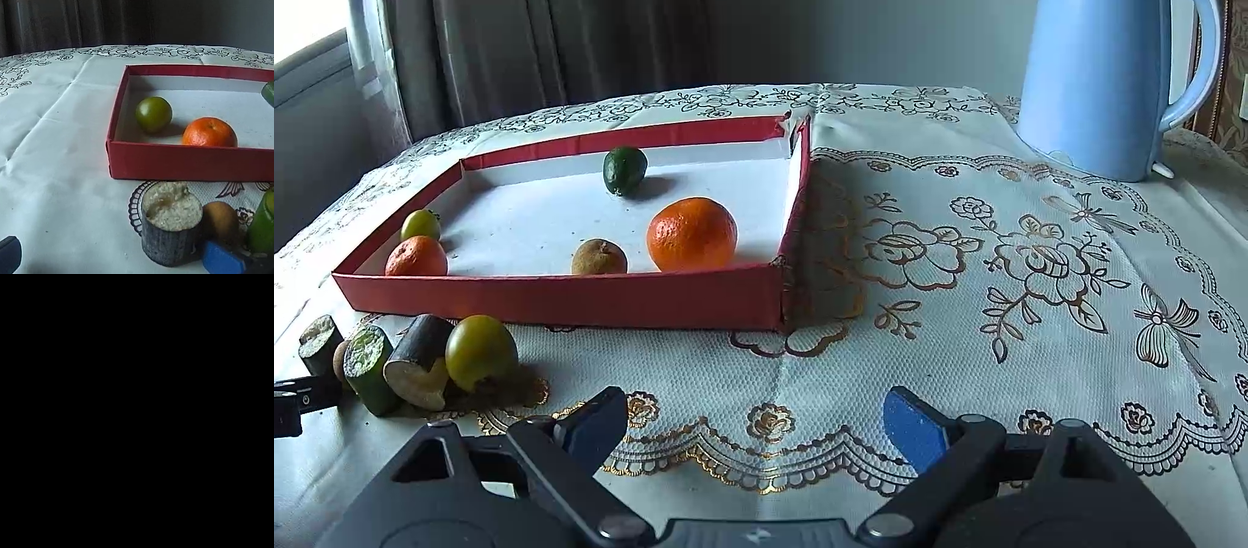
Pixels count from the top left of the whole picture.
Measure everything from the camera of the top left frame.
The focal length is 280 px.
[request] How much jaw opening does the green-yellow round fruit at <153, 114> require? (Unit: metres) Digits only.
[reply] 0.034
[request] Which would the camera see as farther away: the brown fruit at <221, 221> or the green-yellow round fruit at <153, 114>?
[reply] green-yellow round fruit
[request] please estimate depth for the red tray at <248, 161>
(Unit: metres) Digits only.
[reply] 0.179
